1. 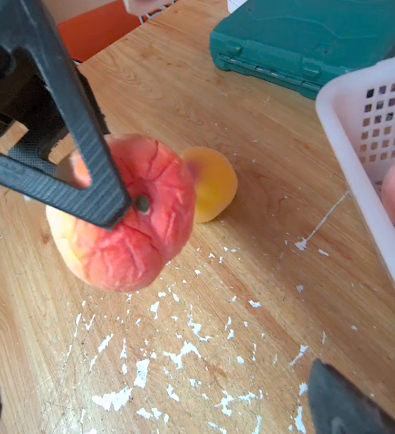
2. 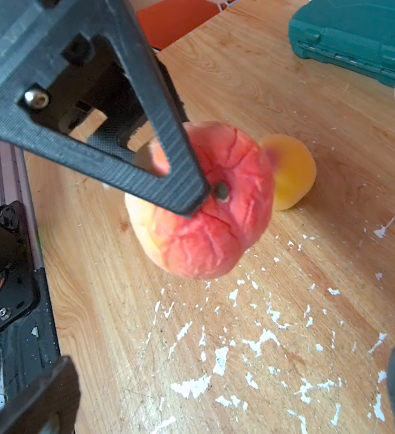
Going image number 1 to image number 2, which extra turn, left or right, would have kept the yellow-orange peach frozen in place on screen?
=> right
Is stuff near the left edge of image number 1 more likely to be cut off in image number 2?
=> no
